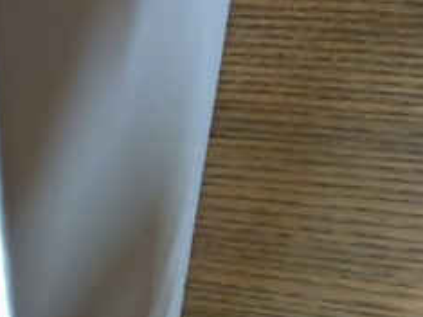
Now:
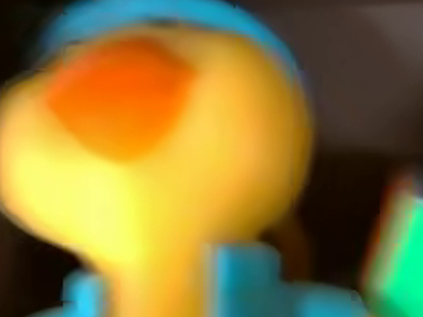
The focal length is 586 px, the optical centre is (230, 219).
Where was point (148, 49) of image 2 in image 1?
out of view
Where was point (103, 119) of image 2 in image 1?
out of view
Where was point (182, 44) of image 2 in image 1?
out of view
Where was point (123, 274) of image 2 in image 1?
out of view
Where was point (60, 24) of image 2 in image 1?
out of view
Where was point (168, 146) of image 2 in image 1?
out of view
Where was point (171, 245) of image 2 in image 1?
out of view
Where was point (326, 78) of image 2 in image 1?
out of view
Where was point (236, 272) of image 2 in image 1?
out of view
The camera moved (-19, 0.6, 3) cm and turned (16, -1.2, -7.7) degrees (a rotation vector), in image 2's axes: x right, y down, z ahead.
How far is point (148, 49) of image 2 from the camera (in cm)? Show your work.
In image 1: out of view, so can't triangulate
Estimated depth ~ 8.7 cm
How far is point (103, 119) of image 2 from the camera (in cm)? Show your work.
In image 1: out of view, so can't triangulate
Estimated depth ~ 8.3 cm
